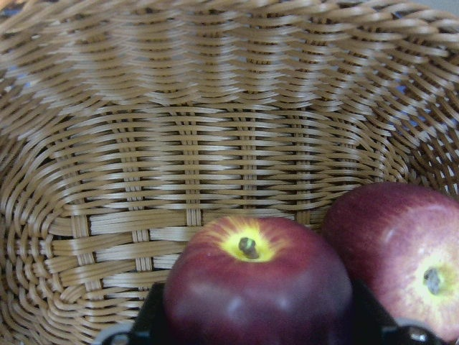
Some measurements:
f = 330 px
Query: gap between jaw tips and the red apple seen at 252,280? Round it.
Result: I'd put it at 4 cm.
